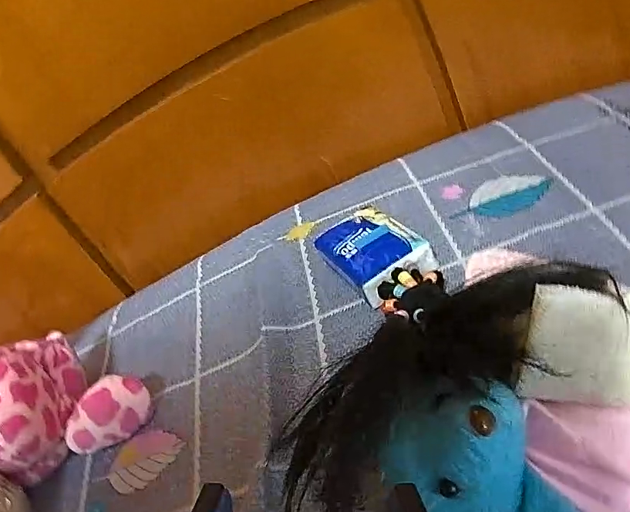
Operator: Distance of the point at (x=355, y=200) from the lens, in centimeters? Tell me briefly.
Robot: Its depth is about 41.1 centimeters.
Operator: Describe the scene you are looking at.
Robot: I am looking at a greyish-blue sheet with white lines and leaf designs, next to an orange-brown panel with dark grooves. A blue plush toy with long black hair is close to me, with a small blue and white packet lying just beyond it. A pink-spotted plush item sits off to the left.
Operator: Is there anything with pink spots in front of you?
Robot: Yes, there is a plush item with pink spots at the left.
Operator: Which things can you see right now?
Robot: I can see a blue plush toy with black hair, a blue and white packet, a pink-spotted plush item, some pink and pale fabric, a patterned sheet and an orange-brown panel.
